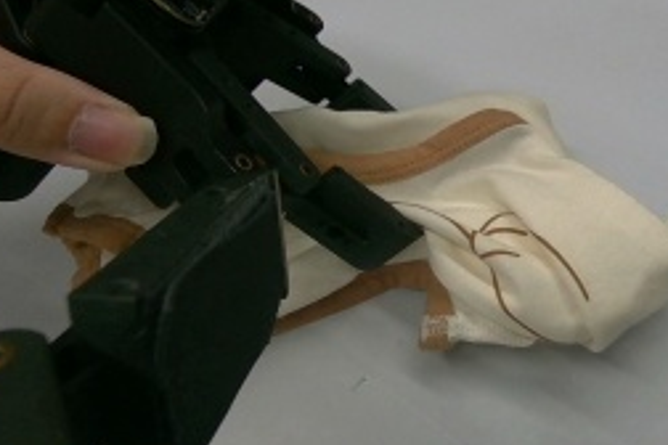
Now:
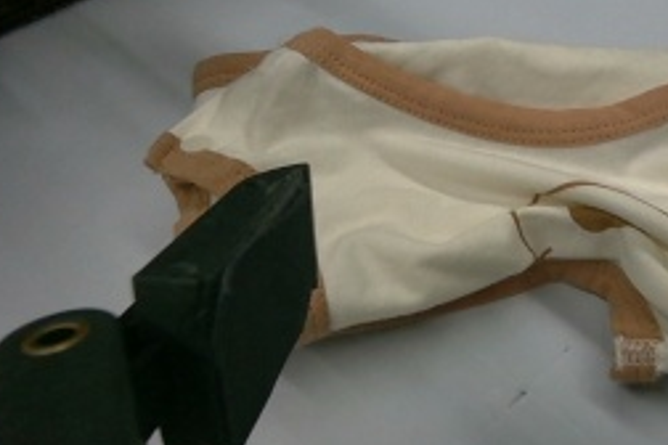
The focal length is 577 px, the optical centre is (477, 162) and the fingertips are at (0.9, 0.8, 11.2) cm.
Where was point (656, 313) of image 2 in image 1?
[450, 295]
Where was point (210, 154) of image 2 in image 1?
[100, 217]
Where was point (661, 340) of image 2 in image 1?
[453, 314]
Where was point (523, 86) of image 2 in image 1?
[346, 141]
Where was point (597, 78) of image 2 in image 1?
[402, 126]
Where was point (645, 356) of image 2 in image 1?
[441, 327]
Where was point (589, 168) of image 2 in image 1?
[404, 196]
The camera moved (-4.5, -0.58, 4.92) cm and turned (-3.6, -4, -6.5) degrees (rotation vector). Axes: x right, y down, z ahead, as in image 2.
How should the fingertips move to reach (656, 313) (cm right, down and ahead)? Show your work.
In image 1: (450, 295)
Lens distortion: small
With the camera's turn undone = (450, 295) rotated by (3.6, 4, 6.5) degrees = (478, 256)
Parallax in x = 478 - 656 = -178 px
Pixels from centre = 478 - 477 = 1 px
Depth = (focal length × move right - pixels from centre × move ahead) / parallax = (577 × (-4.5) - 1 × 4.92) / (-178) = (-2596.5 - 4.92) / (-178) = -2601.42 / (-178) = 14.6 cm
Right of the camera = (x - centre x) × depth / focal length = (656 - 477) × 14.6 / 577 = 4.5 cm
Down from the camera = (y - centre y) × depth / focal length = (313 - 162) × 14.6 / 577 = 3.8 cm
Offset = (right, down, depth) - fingertips = (4.5, 3.8, 14.6) - (0.9, 0.8, 11.2) = (3.6, 3.0, 3.4) cm
Is that point where the fingertips would close? no
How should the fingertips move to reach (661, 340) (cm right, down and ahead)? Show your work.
In image 1: (453, 314)
Lens distortion: small
With the camera's turn undone = (453, 314) rotated by (3.6, 4, 6.5) degrees = (479, 274)
Parallax in x = 479 - 661 = -182 px
Pixels from centre = 479 - 477 = 2 px
Depth = (focal length × move right - pixels from centre × move ahead) / parallax = (577 × (-4.5) - 2 × 4.92) / (-182) = (-2596.5 - 9.84) / (-182) = -2606.34 / (-182) = 14.3 cm
Right of the camera = (x - centre x) × depth / focal length = (661 - 477) × 14.3 / 577 = 4.6 cm
Down from the camera = (y - centre y) × depth / focal length = (340 - 162) × 14.3 / 577 = 4.4 cm
Offset = (right, down, depth) - fingertips = (4.6, 4.4, 14.3) - (0.9, 0.8, 11.2) = (3.7, 3.6, 3.1) cm
Is that point where the fingertips would close? no
